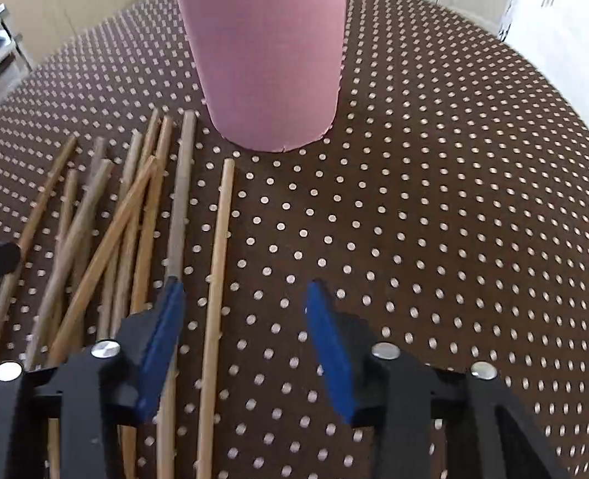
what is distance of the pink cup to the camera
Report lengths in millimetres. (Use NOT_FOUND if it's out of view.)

124 millimetres.

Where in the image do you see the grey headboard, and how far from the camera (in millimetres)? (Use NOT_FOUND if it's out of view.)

NOT_FOUND

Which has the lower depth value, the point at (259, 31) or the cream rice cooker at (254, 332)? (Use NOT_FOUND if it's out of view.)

NOT_FOUND

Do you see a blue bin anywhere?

No.

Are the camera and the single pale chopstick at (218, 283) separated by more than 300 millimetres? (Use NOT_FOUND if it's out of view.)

No.

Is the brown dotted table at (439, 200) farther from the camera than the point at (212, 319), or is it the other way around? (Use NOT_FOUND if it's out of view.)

The brown dotted table at (439, 200).

